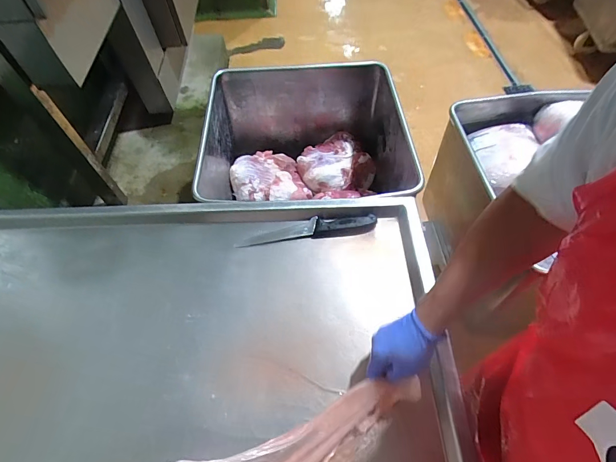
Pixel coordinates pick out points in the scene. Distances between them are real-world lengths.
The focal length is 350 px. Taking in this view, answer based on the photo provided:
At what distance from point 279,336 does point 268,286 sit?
0.341 feet

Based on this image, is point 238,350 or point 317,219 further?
point 317,219

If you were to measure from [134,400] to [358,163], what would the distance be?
44.84 inches

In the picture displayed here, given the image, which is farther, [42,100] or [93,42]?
[93,42]

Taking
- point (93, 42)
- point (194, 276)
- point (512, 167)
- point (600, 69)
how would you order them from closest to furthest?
1. point (194, 276)
2. point (512, 167)
3. point (93, 42)
4. point (600, 69)

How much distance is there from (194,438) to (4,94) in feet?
3.737

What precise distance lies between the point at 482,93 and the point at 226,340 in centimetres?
249.4

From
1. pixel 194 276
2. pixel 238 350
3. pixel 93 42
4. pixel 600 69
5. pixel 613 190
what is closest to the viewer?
pixel 613 190

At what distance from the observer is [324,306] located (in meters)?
0.655

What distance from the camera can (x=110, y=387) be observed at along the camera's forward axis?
58.5 cm

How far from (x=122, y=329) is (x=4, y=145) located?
935 millimetres

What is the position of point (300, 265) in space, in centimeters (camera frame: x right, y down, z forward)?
(-1.6, 7.1, 70.6)

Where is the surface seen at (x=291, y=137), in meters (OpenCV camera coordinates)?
(-0.075, -0.430, 1.593)

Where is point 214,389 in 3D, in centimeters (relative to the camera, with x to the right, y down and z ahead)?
(-15.7, 26.6, 58.1)

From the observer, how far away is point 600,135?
0.829 feet

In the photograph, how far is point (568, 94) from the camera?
3.605ft

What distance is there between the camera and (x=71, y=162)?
1.266 metres

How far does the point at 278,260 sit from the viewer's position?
715 mm

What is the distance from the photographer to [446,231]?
1.382 meters

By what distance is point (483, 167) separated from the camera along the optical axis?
108.8 cm

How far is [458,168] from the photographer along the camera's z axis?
126.9 cm

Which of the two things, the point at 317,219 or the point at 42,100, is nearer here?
the point at 317,219

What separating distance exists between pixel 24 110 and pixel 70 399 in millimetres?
961
